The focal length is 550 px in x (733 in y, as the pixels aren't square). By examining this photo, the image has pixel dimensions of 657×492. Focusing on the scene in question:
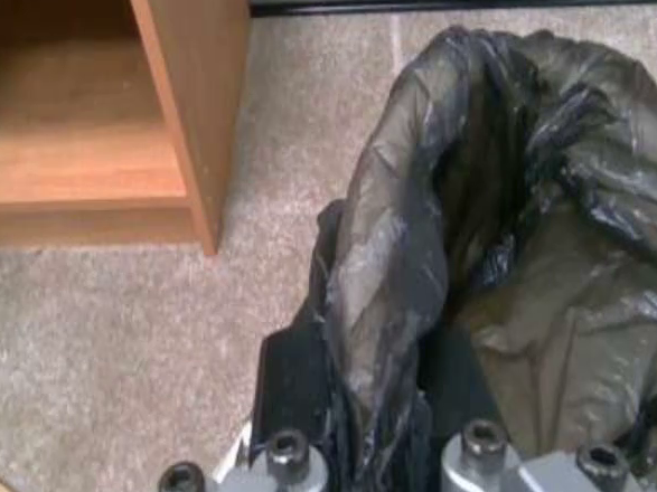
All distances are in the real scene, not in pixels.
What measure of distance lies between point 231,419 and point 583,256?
1.165 ft

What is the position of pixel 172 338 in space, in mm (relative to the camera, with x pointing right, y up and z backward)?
(-156, -70, -540)

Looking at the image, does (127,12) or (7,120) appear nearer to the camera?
(7,120)

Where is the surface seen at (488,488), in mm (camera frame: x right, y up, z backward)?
(28, -32, -96)

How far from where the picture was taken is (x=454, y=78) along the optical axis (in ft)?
0.506

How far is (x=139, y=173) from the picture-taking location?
558 mm

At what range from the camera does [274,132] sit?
67.4 cm

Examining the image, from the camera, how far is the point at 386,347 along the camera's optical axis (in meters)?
0.110

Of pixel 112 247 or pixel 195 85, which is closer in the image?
pixel 195 85

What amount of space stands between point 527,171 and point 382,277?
0.113 metres

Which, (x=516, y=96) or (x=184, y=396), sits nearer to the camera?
(x=516, y=96)

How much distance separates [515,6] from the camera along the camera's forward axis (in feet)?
2.461

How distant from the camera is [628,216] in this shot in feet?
0.701

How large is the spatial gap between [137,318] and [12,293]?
14.8 centimetres

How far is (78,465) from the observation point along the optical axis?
0.479m

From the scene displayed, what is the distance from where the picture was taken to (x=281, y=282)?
567 mm

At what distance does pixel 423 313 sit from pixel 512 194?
10.2 cm

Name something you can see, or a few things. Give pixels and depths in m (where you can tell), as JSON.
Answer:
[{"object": "liner", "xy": [555, 262]}, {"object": "floor", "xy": [53, 363], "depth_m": 0.532}]
